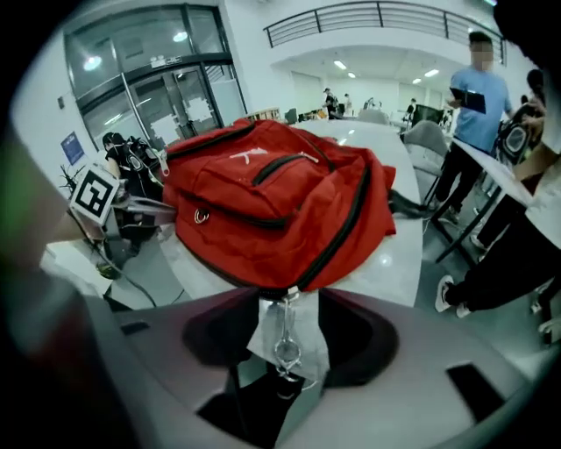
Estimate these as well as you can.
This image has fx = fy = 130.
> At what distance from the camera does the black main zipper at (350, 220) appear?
Roughly 14.6 cm.
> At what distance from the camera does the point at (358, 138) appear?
Somewhere near 42.6 cm.
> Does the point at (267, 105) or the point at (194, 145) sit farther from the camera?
The point at (267, 105) is deeper.
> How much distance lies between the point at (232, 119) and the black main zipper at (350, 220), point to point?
About 417.5 cm.
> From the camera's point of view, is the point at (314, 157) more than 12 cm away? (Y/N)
Y
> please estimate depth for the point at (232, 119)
288.6 cm from the camera.
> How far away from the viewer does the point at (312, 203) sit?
Approximately 14.7 cm.
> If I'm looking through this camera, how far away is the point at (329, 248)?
13.6 cm, roughly.
